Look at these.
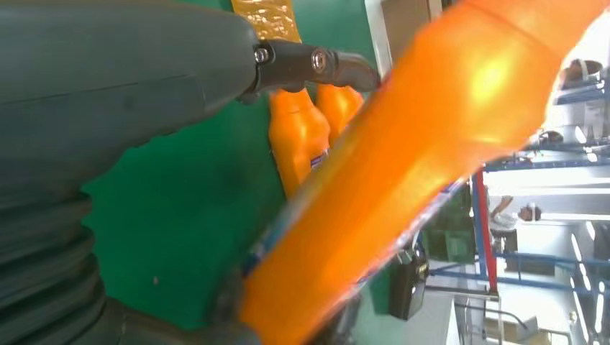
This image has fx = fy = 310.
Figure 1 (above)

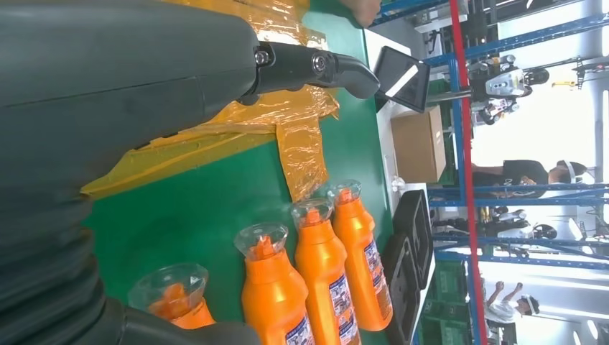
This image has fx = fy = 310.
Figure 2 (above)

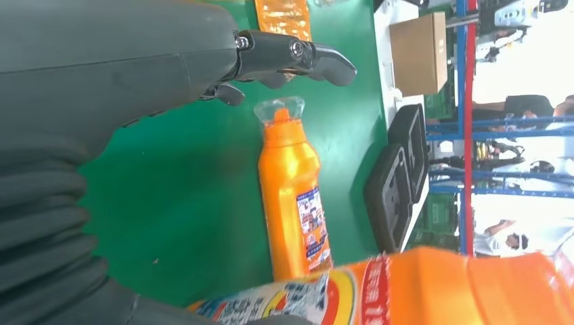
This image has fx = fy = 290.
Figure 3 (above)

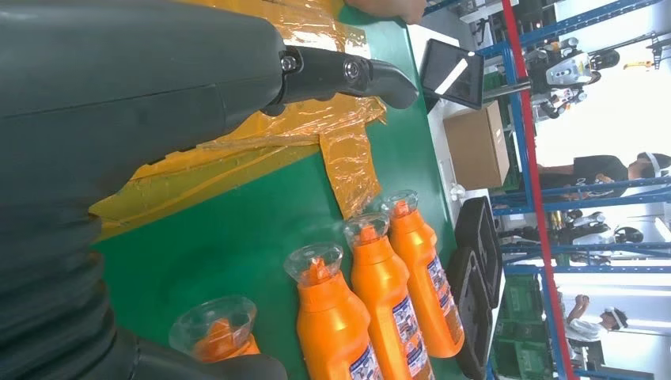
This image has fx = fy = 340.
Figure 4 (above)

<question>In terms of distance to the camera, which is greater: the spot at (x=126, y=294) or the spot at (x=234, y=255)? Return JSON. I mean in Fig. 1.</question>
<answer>{"estimate": "spot at (x=234, y=255)"}</answer>
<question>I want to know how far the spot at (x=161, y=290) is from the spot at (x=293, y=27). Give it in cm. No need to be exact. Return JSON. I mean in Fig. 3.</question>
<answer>{"estimate_cm": 41}</answer>
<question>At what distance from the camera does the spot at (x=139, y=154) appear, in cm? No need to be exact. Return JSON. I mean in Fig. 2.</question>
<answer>{"estimate_cm": 30}</answer>
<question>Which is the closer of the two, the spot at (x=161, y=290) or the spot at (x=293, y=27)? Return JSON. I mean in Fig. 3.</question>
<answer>{"estimate": "spot at (x=161, y=290)"}</answer>
